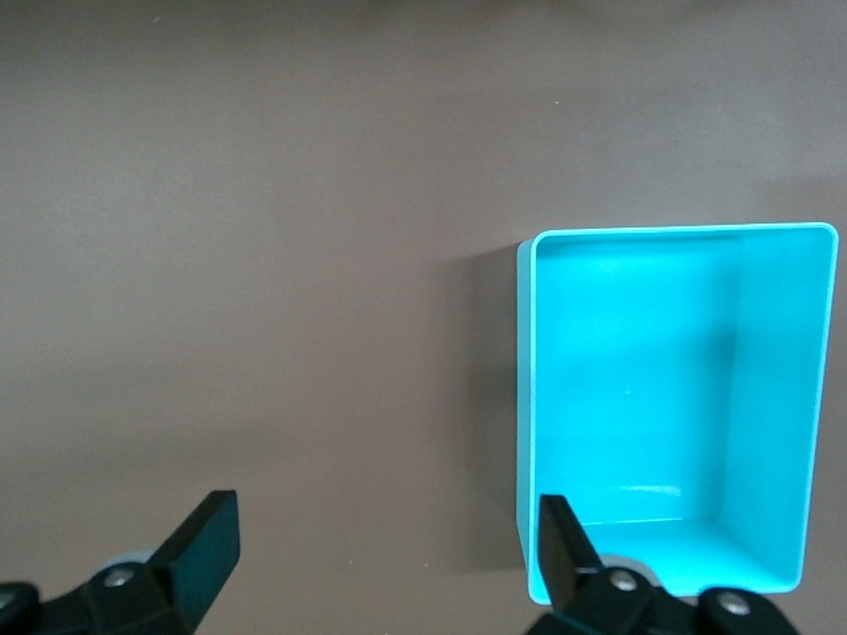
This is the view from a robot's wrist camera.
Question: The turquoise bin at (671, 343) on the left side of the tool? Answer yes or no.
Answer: no

